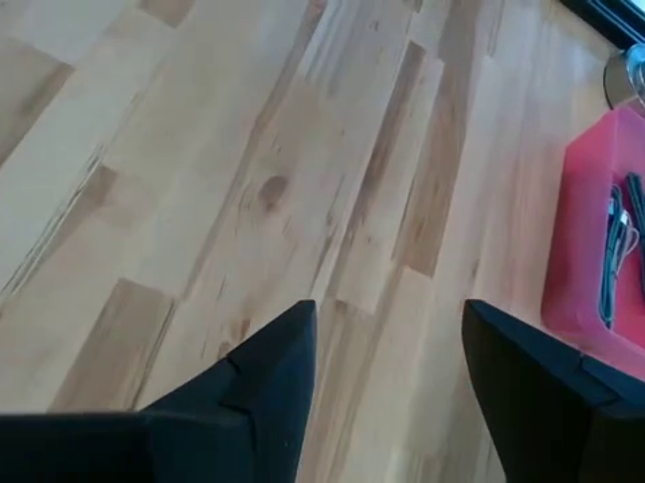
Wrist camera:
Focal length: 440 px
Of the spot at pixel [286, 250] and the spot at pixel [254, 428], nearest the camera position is the spot at pixel [254, 428].
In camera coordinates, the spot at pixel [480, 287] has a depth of 38.6cm.
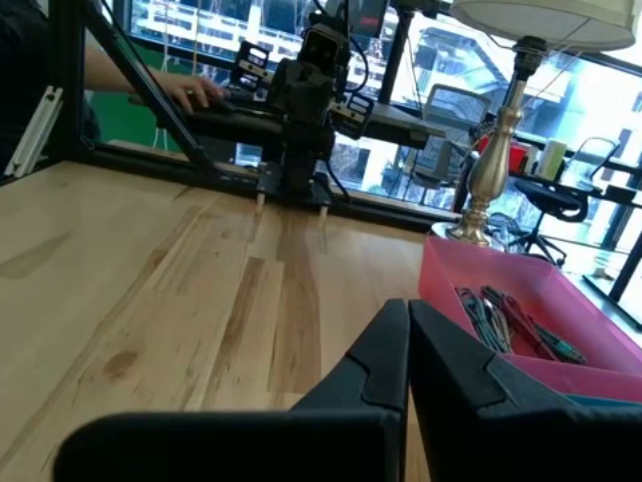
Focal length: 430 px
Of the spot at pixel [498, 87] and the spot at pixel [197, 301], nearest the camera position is the spot at pixel [197, 301].
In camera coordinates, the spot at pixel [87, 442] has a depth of 3.8cm.
